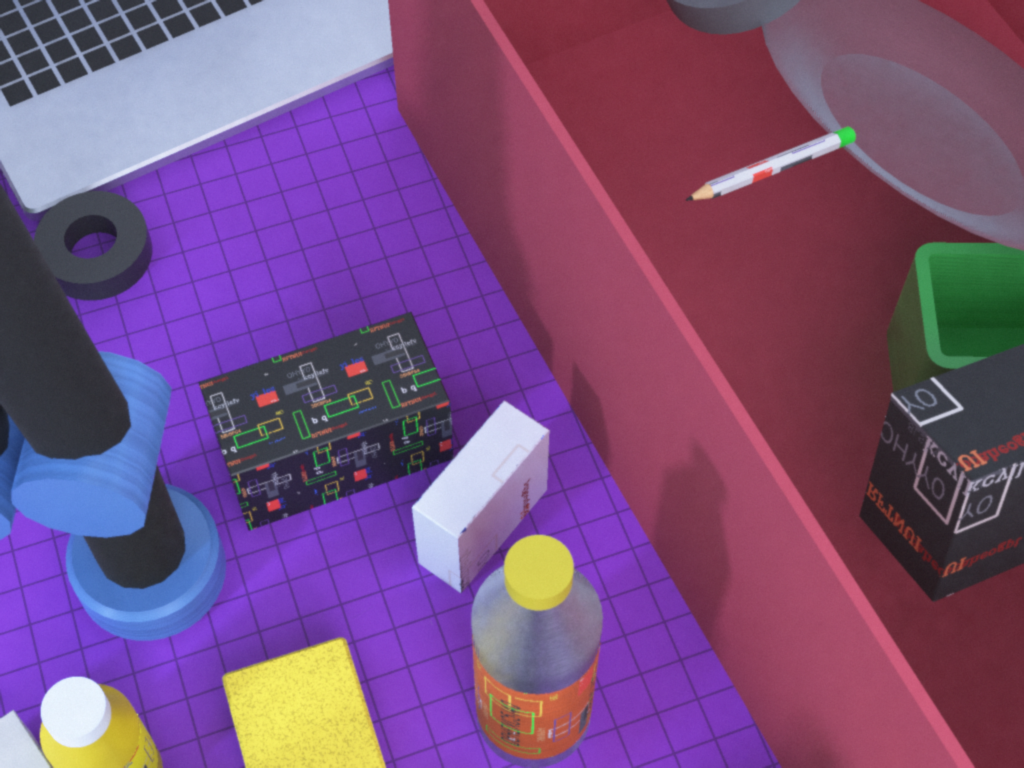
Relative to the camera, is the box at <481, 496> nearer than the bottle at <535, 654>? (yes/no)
No.
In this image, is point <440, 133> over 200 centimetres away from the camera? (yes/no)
No.
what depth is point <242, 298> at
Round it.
Roughly 102 centimetres.
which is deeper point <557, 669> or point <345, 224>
I'd go with point <345, 224>.
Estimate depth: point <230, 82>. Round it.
Its depth is about 109 centimetres.
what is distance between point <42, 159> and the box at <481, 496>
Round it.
About 39 centimetres.
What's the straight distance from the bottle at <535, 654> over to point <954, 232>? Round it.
Around 45 centimetres.
